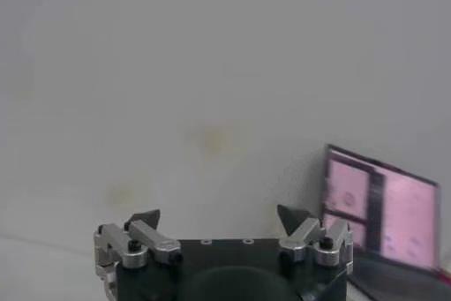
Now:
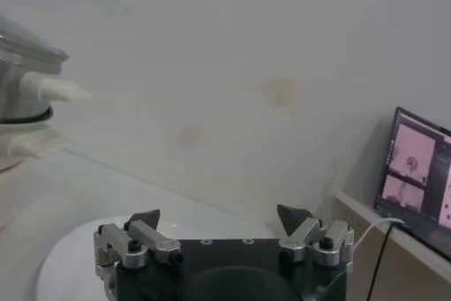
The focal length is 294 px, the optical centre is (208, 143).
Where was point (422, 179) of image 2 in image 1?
[360, 214]
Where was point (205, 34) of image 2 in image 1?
[126, 90]
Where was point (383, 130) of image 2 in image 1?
[318, 167]
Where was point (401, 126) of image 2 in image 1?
[333, 163]
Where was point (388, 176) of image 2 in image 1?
[327, 216]
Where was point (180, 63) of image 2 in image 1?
[102, 121]
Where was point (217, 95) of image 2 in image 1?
[145, 150]
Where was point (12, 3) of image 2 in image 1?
out of view
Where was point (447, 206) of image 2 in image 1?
[387, 237]
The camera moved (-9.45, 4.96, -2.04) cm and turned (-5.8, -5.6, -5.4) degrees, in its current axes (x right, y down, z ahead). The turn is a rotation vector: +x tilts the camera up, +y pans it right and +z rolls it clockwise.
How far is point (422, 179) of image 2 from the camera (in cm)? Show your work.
In image 1: (360, 214)
Lens distortion: small
Corrected for the turn = (360, 214) rotated by (5.8, 5.6, 5.4) degrees = (388, 202)
Shift in x = 388 - 422 = -34 px
Pixels from centre = 388 - 208 = 180 px
Depth = (focal length · move right - pixels from centre · move ahead) / shift = (294 · (-9.45) - 180 · (-2.04)) / (-34) = (-2778.3 - (-367.2)) / (-34) = -2411.1 / (-34) = 70.9 cm
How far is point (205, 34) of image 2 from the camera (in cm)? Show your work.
In image 1: (126, 90)
Lens distortion: small
Corrected for the turn = (126, 90) rotated by (5.8, 5.6, 5.4) degrees = (161, 54)
Shift in x = 161 - 205 = -44 px
Pixels from centre = 161 - 208 = -47 px
Depth = (focal length · move right - pixels from centre · move ahead) / shift = (294 · (-9.45) - (-47) · (-2.04)) / (-44) = (-2778.3 - 95.88) / (-44) = -2874.18 / (-44) = 65.3 cm
